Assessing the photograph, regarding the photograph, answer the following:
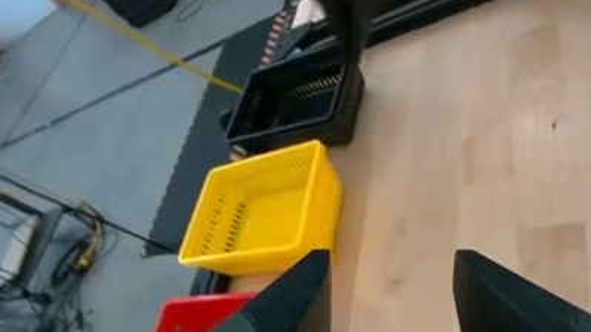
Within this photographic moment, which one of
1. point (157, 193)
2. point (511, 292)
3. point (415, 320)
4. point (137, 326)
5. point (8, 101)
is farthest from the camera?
point (8, 101)

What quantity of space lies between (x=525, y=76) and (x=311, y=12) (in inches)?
15.10

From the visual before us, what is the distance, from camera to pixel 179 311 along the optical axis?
0.449m

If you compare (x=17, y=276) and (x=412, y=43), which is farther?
(x=17, y=276)

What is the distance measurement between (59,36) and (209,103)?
3.679 m

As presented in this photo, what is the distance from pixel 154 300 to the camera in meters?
2.112

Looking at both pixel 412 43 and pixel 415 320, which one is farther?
pixel 412 43

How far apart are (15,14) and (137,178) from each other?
3.954 m

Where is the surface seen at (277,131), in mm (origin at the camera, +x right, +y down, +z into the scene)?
(-17, -36, 520)

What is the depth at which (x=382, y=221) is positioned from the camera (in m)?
0.434

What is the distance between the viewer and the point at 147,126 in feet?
10.044

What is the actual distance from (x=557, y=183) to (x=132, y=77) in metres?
3.684

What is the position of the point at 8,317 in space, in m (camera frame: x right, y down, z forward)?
(-1.615, 0.864, 2.837)

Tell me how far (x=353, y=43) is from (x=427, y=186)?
0.143 metres

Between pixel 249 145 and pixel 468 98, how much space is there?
0.248m

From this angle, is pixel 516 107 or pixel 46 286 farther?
pixel 46 286

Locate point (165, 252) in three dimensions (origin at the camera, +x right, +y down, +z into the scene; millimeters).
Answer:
(-591, 401, 2257)

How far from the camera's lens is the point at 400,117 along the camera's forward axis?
498 millimetres

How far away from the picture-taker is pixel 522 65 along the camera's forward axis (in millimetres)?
434

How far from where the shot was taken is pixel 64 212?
3024mm

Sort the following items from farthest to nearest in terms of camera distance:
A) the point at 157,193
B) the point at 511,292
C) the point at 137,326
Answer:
1. the point at 157,193
2. the point at 137,326
3. the point at 511,292

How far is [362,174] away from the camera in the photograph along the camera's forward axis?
1.592 ft

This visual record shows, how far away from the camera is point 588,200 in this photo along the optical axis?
325mm
